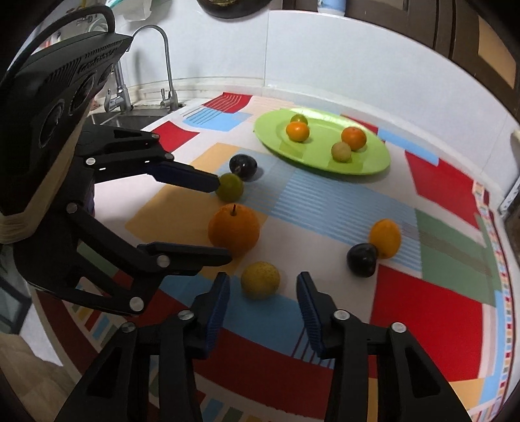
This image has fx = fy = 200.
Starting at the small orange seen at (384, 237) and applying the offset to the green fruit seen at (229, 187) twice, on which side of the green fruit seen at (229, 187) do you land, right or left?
left
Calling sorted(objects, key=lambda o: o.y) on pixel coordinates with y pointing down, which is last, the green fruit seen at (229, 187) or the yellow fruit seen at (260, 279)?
the yellow fruit
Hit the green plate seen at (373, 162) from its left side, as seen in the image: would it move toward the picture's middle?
no
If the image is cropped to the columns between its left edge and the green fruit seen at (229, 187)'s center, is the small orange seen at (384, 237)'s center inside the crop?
no
